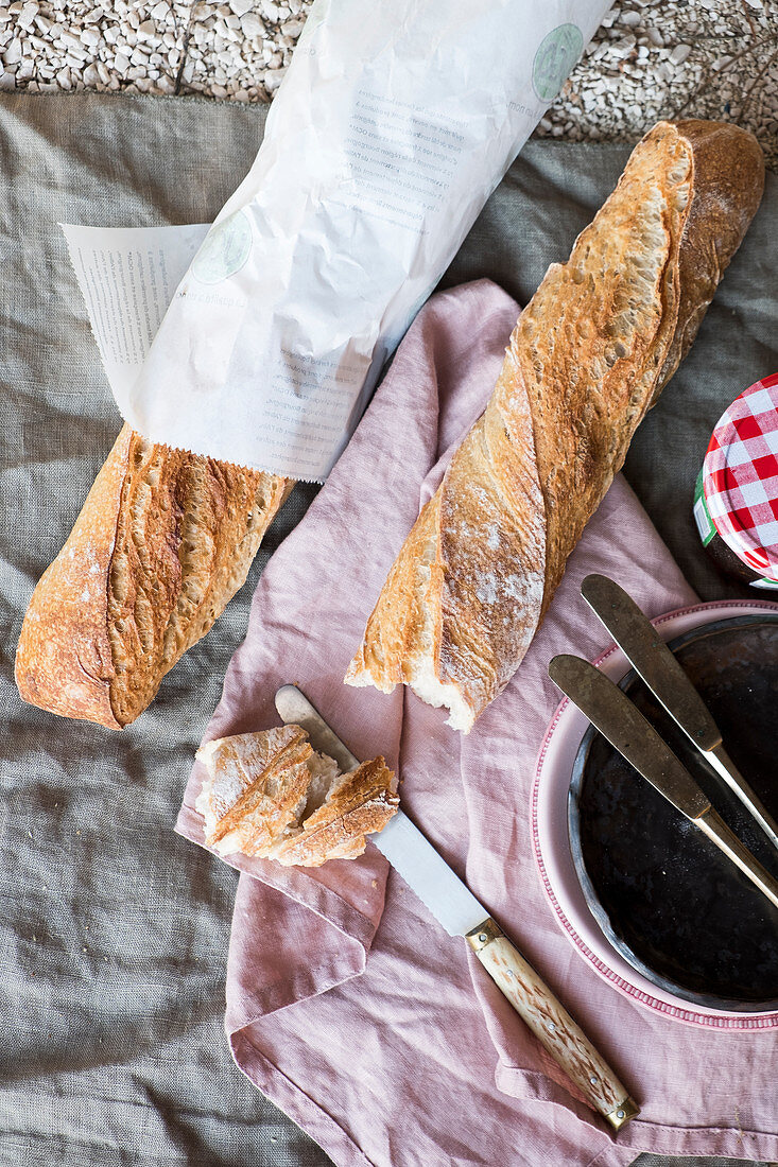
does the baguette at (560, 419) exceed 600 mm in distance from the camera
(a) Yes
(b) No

b

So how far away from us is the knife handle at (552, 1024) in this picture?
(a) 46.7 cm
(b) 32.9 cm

a

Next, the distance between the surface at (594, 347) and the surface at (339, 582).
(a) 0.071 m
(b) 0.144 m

b

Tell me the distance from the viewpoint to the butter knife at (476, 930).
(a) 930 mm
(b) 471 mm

b

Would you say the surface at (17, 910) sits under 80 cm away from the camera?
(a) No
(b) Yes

b

